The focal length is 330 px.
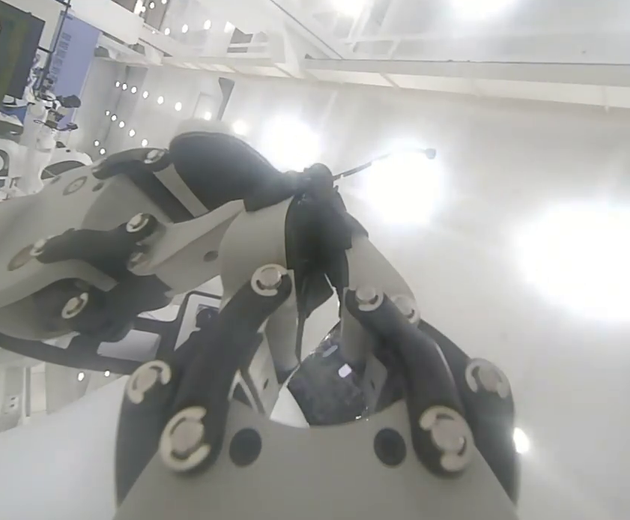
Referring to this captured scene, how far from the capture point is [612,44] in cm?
177.4

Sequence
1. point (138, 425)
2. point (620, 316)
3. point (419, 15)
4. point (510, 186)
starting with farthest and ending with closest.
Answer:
point (419, 15), point (510, 186), point (620, 316), point (138, 425)

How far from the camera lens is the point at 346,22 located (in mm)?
3338

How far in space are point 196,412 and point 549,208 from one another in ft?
8.052

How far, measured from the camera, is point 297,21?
3044 millimetres

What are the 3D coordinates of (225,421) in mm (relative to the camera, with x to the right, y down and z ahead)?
(-18, 31, 73)

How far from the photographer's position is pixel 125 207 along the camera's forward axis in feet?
0.508

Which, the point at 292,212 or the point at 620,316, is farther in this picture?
the point at 620,316

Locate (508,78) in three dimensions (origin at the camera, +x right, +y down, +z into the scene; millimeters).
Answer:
(1161, -1095, 1821)

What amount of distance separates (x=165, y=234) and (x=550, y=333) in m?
2.332

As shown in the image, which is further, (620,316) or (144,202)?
(620,316)

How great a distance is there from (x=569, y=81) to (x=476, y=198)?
2.988ft

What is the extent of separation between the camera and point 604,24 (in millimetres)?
1871

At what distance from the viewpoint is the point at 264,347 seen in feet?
0.322

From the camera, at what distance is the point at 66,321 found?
5.41 inches

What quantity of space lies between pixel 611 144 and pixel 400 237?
4.798 feet

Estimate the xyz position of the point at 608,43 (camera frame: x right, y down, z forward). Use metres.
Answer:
(1.797, -1.328, 1.801)

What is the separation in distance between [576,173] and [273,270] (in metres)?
2.518

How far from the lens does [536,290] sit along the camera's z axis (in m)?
2.009

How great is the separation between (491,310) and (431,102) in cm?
171.3

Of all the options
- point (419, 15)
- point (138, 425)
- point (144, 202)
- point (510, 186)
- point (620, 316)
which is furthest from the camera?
point (419, 15)

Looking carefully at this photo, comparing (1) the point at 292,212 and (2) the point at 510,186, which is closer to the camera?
(1) the point at 292,212

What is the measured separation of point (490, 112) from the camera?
232.7cm
